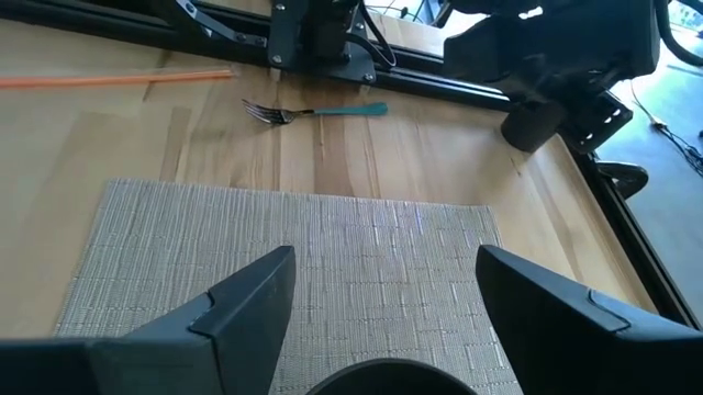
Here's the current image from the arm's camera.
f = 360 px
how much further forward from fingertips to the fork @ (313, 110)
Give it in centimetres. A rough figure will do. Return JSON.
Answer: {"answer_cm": 31}
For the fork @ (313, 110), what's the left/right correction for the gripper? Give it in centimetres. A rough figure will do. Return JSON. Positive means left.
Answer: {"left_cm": 6}
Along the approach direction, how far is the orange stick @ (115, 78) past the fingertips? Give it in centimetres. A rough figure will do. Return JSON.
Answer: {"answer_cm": 27}
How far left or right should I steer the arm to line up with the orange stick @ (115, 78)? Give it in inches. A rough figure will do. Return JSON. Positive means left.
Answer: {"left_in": 10}
